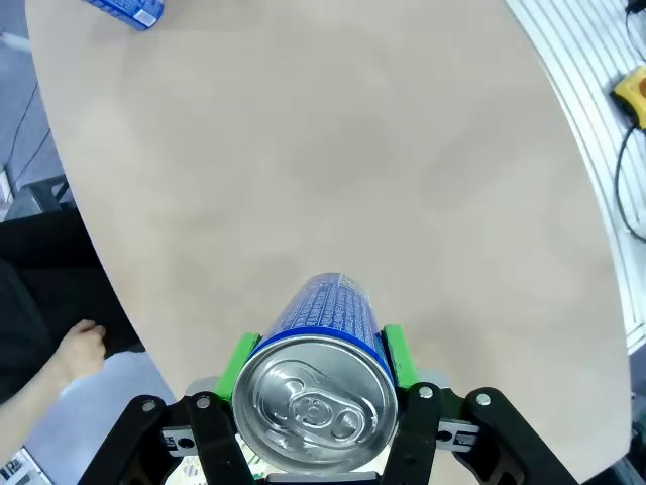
Question: How far off is the spot at pixel (251, 301) from whoever took this picture? Round it.
Answer: About 0.41 m.

Question: Let me know the depth of the spot at pixel (451, 54). Round it.
Answer: About 0.34 m.

Question: Find the depth of the spot at pixel (35, 114). Round it.
Answer: About 1.33 m.

Question: Give me the depth of the spot at pixel (464, 335). Round it.
Answer: About 0.39 m.

Question: What's the camera depth reading for the spot at pixel (466, 353)? Round it.
Answer: About 0.39 m.

Question: Along the viewing direction, how far away is the spot at pixel (572, 35)? Round it.
Answer: About 0.42 m.

Question: Tell me the distance from the viewpoint to the spot at pixel (132, 27). Round it.
Answer: About 0.37 m.

